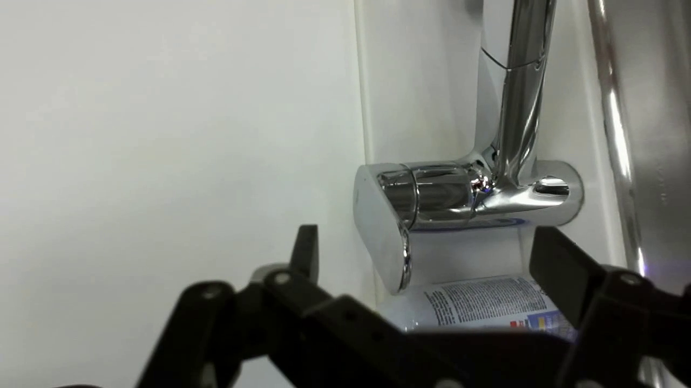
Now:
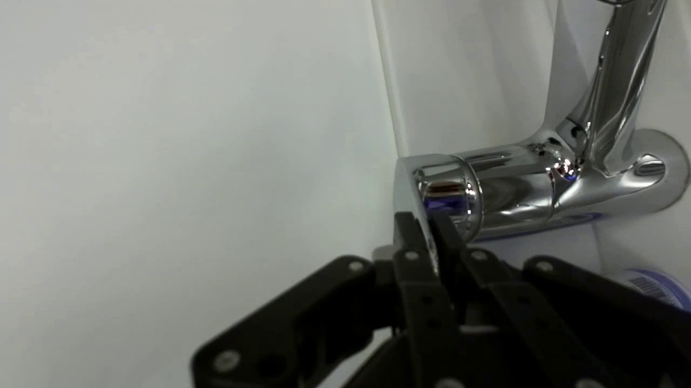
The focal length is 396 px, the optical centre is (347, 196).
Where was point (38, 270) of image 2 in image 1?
[66, 225]
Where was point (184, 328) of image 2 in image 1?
[178, 283]
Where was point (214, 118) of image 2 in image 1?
[218, 118]
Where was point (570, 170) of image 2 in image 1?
[487, 185]
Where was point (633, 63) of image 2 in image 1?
[527, 108]
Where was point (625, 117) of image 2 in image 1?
[528, 148]
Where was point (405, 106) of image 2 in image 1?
[374, 124]
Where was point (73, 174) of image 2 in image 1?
[102, 152]
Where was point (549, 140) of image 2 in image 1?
[476, 161]
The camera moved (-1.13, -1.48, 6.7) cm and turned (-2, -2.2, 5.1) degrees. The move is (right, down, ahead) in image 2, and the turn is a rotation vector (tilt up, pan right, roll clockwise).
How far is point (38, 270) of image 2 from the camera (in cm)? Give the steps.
Match in image 1: (66, 225)
Lens distortion: small
With the camera's turn undone = (66, 225) rotated by (2, 2.2, -5.1) degrees = (92, 234)
Shift in x = 92 - 38 = 54 px
Pixels from centre = 92 - 347 = -255 px
Depth = (focal length · move right - pixels from centre · move ahead) / shift = (396 · (-1.13) - (-255) · 6.7) / 54 = (-447.48 - (-1708.5)) / 54 = 1261.02 / 54 = 23.4 cm
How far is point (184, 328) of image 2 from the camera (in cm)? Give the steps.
Match in image 1: (178, 283)
Lens distortion: small
With the camera's turn undone = (178, 283) rotated by (2, 2.2, -5.1) degrees = (204, 281)
Shift in y = 281 - 328 = -47 px
Pixels from centre = 281 - 196 = 85 px
Depth = (focal length · move down - pixels from centre · move ahead) / shift = (396 · (-1.48) - 85 · 6.7) / (-47) = (-586.08 - 569.5) / (-47) = -1155.58 / (-47) = 24.6 cm
